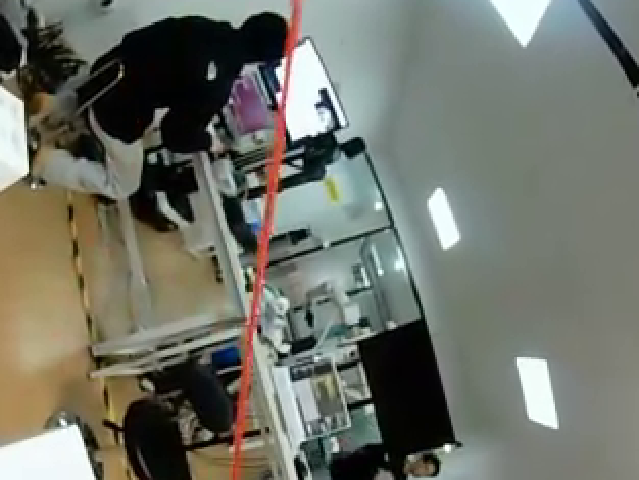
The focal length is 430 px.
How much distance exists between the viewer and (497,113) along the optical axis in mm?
2895

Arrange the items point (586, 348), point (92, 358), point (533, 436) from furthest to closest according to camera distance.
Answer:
1. point (533, 436)
2. point (586, 348)
3. point (92, 358)

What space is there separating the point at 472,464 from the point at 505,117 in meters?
3.530

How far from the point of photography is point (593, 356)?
2346mm

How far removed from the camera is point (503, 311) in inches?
146.59

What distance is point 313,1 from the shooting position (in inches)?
116.37

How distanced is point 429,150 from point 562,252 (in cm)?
222.2

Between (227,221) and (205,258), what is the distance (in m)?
2.691

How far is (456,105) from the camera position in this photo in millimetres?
3513

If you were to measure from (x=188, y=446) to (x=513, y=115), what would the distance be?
2.903m

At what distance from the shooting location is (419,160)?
4906 mm

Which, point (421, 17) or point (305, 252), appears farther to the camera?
point (305, 252)

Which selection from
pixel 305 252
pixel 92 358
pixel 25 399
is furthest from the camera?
pixel 305 252

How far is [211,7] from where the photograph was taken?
264.1 centimetres

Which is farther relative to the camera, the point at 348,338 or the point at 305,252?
the point at 305,252

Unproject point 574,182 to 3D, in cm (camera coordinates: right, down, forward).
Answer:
(153.4, -39.3, 223.6)

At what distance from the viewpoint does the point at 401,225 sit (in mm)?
5382

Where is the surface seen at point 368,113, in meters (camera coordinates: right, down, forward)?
(0.639, -1.553, 5.134)

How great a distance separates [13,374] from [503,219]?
11.206 feet

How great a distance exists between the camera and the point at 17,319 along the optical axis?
1.216 m

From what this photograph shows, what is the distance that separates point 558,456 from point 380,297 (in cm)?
288.8

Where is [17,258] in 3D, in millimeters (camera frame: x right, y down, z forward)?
(-1118, 32, 1328)

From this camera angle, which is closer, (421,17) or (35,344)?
(35,344)
